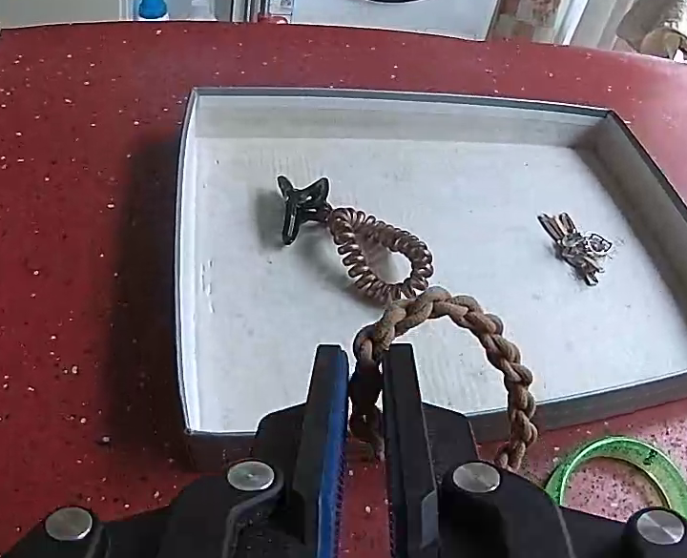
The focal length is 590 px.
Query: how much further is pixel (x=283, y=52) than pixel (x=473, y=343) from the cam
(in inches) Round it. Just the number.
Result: 6
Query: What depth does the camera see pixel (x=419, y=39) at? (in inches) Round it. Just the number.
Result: 19
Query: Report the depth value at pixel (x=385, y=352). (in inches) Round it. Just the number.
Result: 5
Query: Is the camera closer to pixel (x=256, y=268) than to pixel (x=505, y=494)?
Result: no
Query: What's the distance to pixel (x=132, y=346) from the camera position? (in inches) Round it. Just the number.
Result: 10
